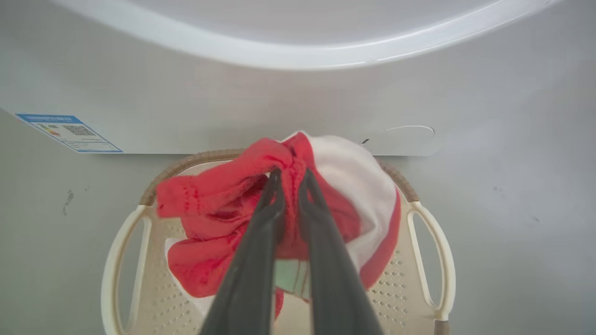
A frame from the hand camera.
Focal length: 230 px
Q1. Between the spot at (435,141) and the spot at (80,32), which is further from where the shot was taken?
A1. spot at (435,141)

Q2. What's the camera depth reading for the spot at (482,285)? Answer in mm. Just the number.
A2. 397

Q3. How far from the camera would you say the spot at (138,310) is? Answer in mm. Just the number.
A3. 210

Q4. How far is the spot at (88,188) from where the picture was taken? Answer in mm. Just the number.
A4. 366

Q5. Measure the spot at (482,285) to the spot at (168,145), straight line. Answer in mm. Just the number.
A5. 586

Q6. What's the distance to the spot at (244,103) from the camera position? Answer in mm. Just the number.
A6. 261

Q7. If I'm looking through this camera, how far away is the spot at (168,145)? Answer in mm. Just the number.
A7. 350

